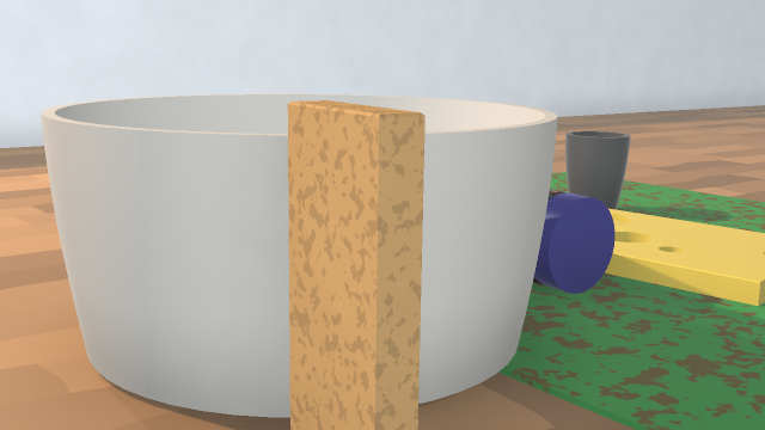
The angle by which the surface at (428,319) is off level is 82°.
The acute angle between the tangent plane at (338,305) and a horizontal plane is 90°.
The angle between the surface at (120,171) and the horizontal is 87°.
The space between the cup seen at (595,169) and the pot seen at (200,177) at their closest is 0.222 m.
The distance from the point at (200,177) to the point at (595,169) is 0.430 m.
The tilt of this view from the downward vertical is 79°.
